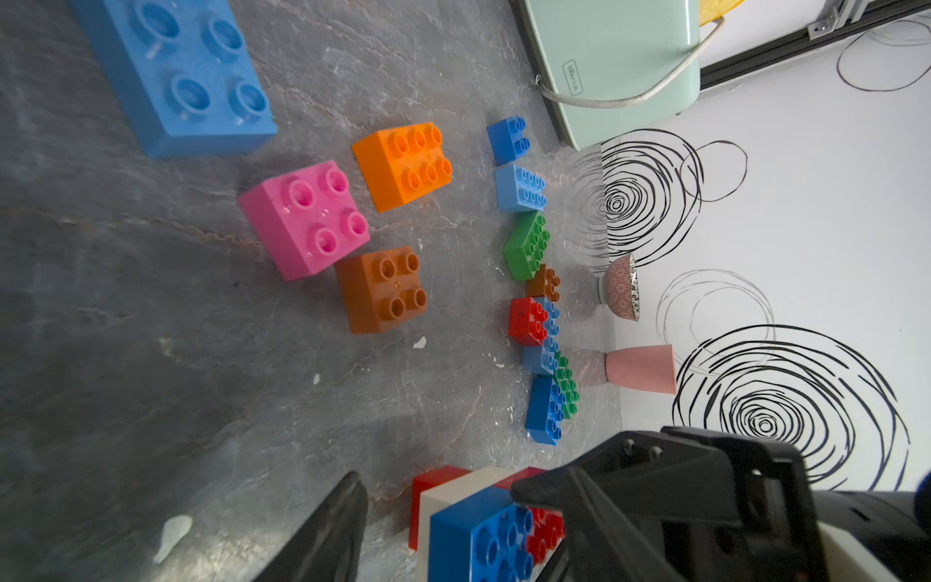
<question>If someone wants the gripper to touch the pink brick at <305, 217>, which way, left or right, should they move it in the camera's view?</question>
<answer>left</answer>
<question>To get the pink brick at <305, 217> closer to the gripper, should someone slide it left or right in the camera image?</question>
<answer>right</answer>
